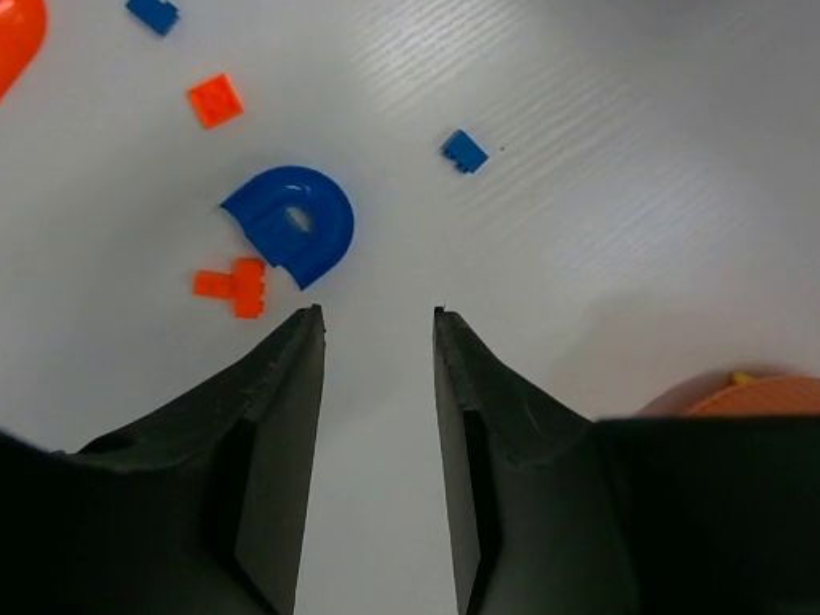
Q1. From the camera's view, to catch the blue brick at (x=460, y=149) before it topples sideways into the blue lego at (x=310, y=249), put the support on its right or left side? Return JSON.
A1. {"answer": "left"}

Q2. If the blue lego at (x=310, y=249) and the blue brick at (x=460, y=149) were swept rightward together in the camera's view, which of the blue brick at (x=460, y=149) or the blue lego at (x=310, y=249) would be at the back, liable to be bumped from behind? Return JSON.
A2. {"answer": "the blue lego"}

